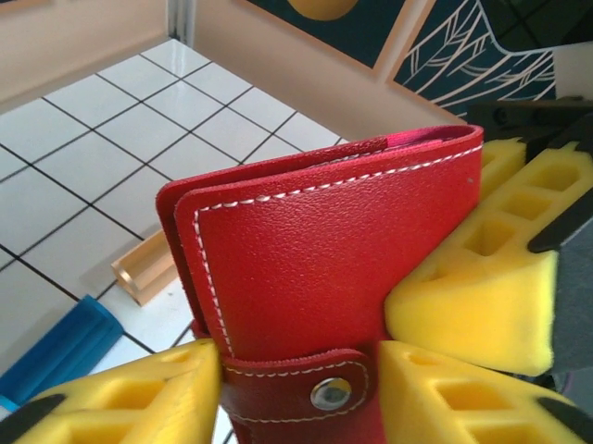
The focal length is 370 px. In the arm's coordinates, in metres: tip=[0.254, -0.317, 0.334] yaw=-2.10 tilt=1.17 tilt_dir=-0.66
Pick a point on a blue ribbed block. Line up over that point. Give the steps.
Blue ribbed block: at (56, 347)
Going straight down, the gripper lands at: (300, 357)
Offset right in the image ≈ -0.148 m
Offset up in the image ≈ 0.092 m
Image right, in the arm's axes = (cos(yaw), sin(yaw)) = (cos(-2.10), sin(-2.10)) = (-0.505, -0.863)
Image up, in the arm's axes = (-sin(yaw), cos(yaw)) = (0.863, -0.505)
Move = offset right * image right + offset up * image up = -0.148 * (-0.505, -0.863) + 0.092 * (0.863, -0.505) = (0.154, 0.081) m
New position = tip + move = (0.254, -0.317) + (0.154, 0.081) = (0.408, -0.236) m
Length of the move = sqrt(0.154^2 + 0.081^2) = 0.174 m
Lined up to begin with (within 0.02 m)? 0.174 >= 0.02, so no
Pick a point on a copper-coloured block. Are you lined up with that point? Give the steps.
Copper-coloured block: at (144, 267)
Going straight down, the gripper lands at: (300, 357)
Offset right in the image ≈ -0.094 m
Offset up in the image ≈ 0.190 m
Image right, in the arm's axes = (cos(yaw), sin(yaw)) = (cos(-2.10), sin(-2.10)) = (-0.505, -0.863)
Image up, in the arm's axes = (-sin(yaw), cos(yaw)) = (0.863, -0.505)
Move = offset right * image right + offset up * image up = -0.094 * (-0.505, -0.863) + 0.190 * (0.863, -0.505) = (0.211, -0.015) m
New position = tip + move = (0.254, -0.317) + (0.211, -0.015) = (0.465, -0.332) m
Length of the move = sqrt(0.211^2 + (-0.015)^2) = 0.212 m
Lined up (within 0.02 m)? 0.212 >= 0.02, so no
